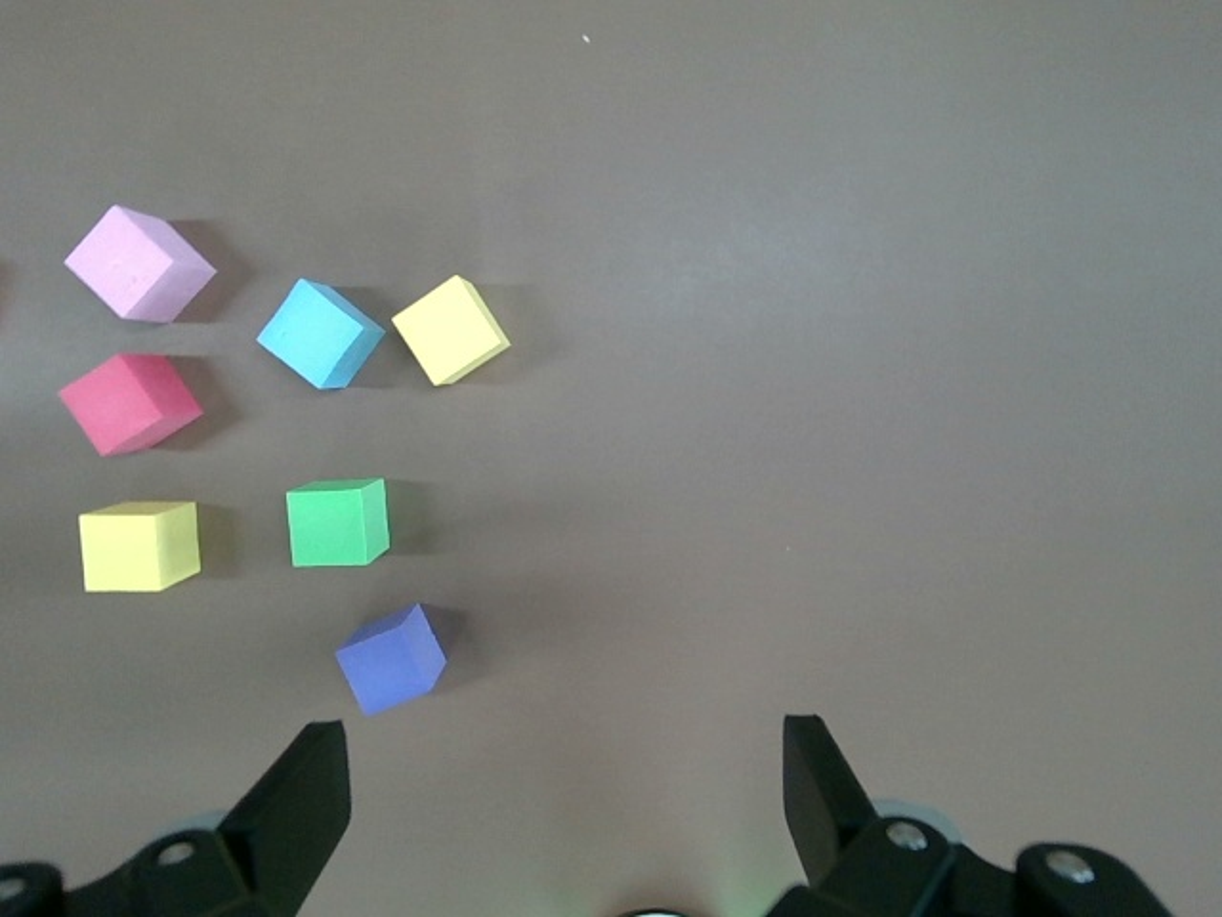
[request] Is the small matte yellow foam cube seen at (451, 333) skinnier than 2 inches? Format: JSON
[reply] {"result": false}
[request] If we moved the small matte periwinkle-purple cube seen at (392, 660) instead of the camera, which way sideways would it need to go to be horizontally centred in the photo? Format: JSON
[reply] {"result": "right"}
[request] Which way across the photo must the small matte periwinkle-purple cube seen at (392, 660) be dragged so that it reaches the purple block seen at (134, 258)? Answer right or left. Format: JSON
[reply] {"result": "left"}
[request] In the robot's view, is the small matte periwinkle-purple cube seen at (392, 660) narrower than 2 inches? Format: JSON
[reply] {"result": false}
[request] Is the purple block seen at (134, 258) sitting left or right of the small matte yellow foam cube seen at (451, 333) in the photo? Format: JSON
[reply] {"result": "left"}
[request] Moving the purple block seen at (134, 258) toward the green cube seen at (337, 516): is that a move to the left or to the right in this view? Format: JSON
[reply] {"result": "right"}
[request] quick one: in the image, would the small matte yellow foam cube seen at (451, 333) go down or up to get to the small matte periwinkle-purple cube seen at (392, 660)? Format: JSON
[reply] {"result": "down"}
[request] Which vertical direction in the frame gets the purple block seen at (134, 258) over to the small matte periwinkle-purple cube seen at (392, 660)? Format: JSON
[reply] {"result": "down"}
